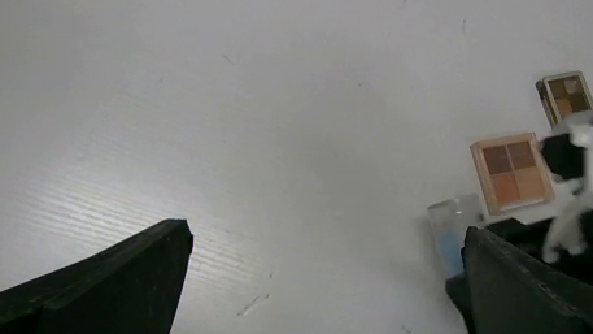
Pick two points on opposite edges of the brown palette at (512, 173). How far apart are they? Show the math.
True span: about 6.7 cm
Edge pixels: (502, 136), (522, 206)
Apparent span = sqrt((522 - 502)^2 + (206 - 136)^2) = 73 px
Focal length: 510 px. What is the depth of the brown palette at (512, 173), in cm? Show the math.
Depth = focal length * true span / apparent span = 510 * 6.7 / 73 = 46.8 cm
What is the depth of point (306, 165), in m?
0.421
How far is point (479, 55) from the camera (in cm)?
49.4
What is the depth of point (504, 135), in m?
0.478
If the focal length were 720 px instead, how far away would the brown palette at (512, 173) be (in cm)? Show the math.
Depth = focal length * true span / apparent span = 720 * 6.7 / 73 = 66.1 cm
